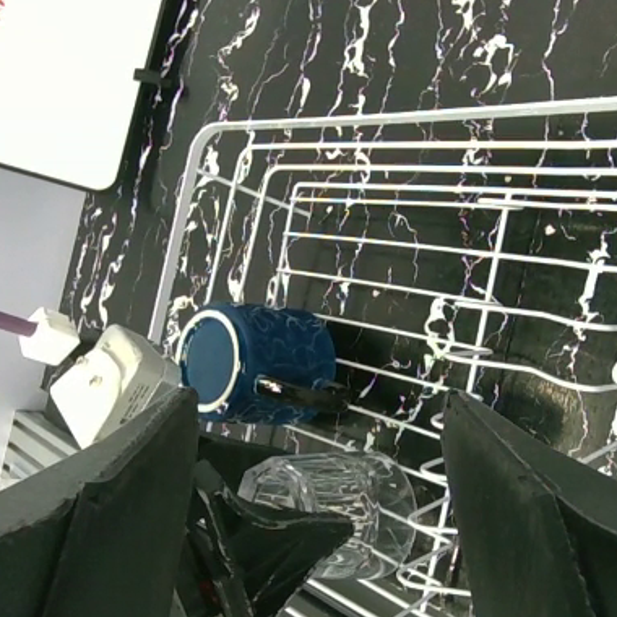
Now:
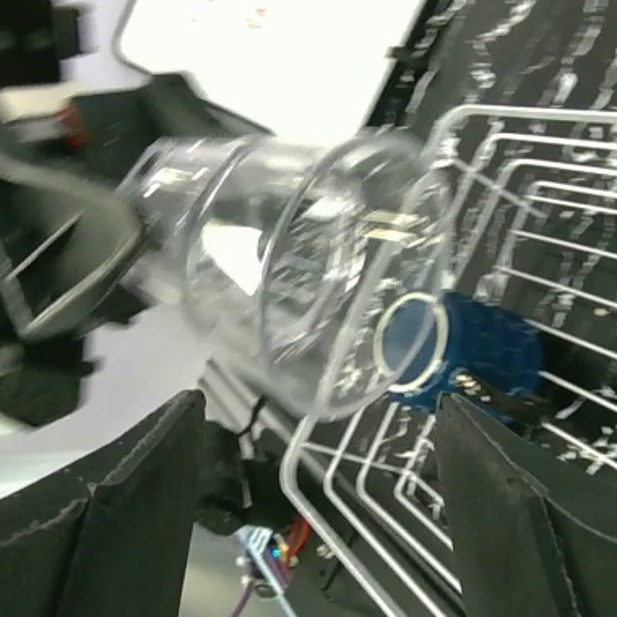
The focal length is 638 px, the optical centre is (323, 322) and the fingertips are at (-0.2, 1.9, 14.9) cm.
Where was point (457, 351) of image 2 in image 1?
[253, 360]
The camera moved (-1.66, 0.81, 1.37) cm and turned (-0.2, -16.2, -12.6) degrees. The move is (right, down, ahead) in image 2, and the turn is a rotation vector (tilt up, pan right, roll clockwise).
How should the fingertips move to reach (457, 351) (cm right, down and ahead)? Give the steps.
Match in image 1: (253, 360)
Lens distortion: small
With the camera's turn undone = (253, 360) rotated by (0.2, 16.2, 12.6) degrees = (427, 362)
Parallax in x = 427 - 457 = -30 px
Pixels from centre = 427 - 323 = 104 px
Depth = (focal length * move right - pixels from centre * move ahead) / parallax = (638 * (-1.66) - 104 * 1.37) / (-30) = (-1059.08 - 142.48) / (-30) = -1201.56 / (-30) = 40.1 cm
Right of the camera = (x - centre x) * depth / focal length = (457 - 323) * 40.1 / 638 = 8.4 cm
Down from the camera = (y - centre y) * depth / focal length = (351 - 322) * 40.1 / 638 = 1.8 cm
Offset = (right, down, depth) - fingertips = (8.4, 1.8, 40.1) - (-0.2, 1.9, 14.9) = (8.6, -0.1, 25.2) cm
Between the fingers? no
